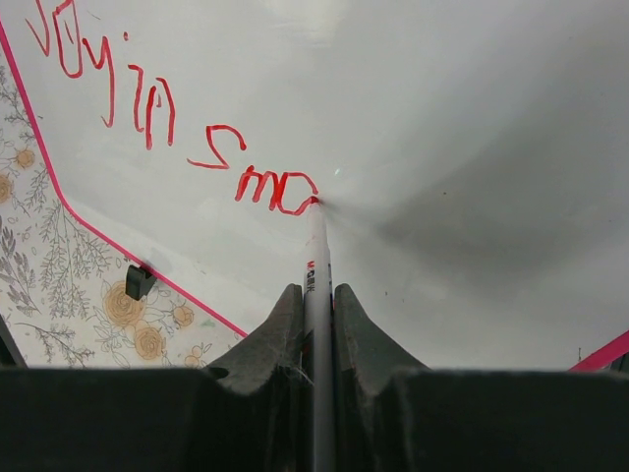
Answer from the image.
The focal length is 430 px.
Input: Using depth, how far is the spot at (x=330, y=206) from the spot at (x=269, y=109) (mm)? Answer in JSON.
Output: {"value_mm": 48}
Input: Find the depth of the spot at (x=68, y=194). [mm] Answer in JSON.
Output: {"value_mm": 327}
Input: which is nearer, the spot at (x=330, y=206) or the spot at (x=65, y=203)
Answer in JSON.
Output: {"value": "spot at (x=330, y=206)"}
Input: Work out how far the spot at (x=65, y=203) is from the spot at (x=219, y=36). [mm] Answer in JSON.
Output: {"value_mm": 243}
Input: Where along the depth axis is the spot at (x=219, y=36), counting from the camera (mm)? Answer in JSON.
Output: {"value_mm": 167}
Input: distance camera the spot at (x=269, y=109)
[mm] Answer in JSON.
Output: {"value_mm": 175}
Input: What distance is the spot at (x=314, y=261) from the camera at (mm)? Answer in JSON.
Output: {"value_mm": 152}
